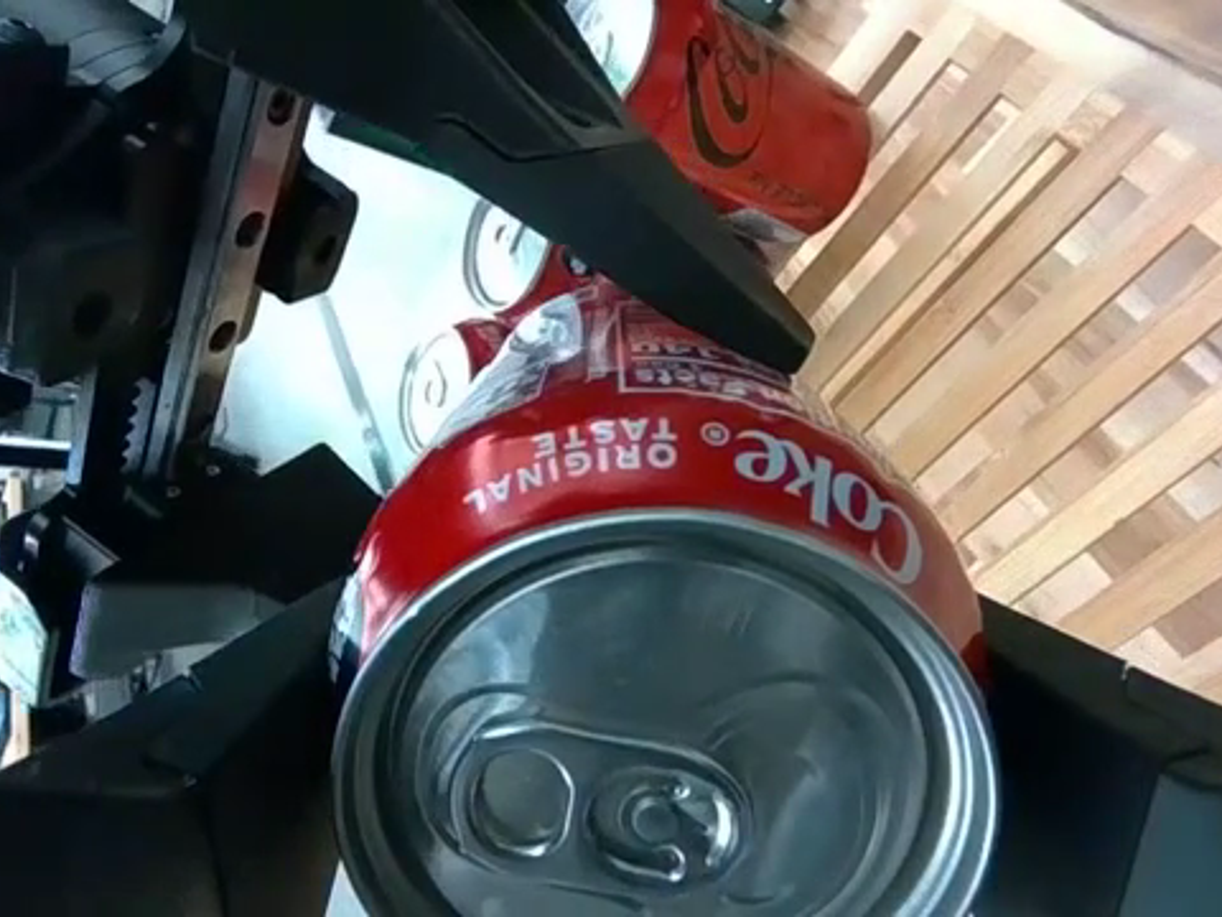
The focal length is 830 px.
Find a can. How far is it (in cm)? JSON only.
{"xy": [660, 620], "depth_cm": 7.0}
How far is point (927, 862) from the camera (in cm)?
7.1
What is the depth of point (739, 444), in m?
0.073
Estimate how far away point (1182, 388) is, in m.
0.243
